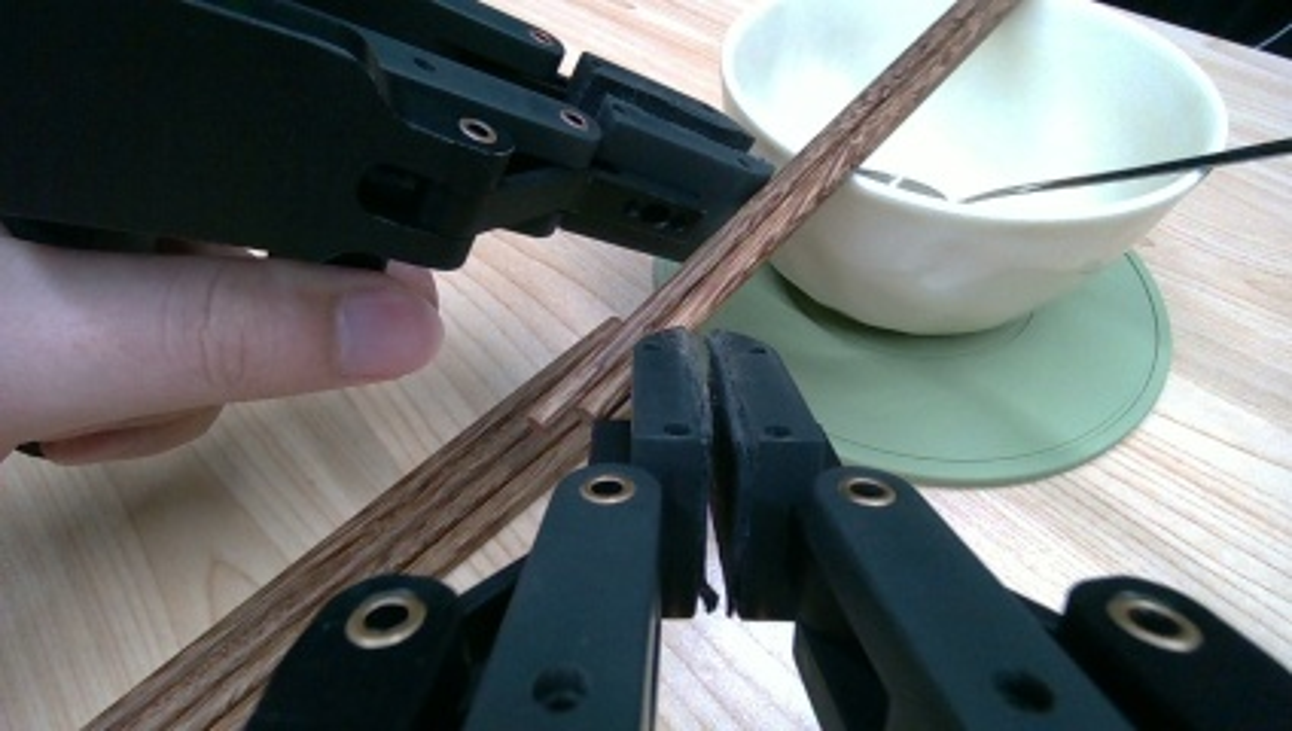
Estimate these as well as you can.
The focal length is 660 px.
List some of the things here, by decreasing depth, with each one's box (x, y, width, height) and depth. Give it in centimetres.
1. metal spoon: [856, 140, 436, 64], 21.1 cm
2. white bowl: [722, 0, 506, 335], 19.7 cm
3. green round coaster: [707, 253, 463, 231], 18.4 cm

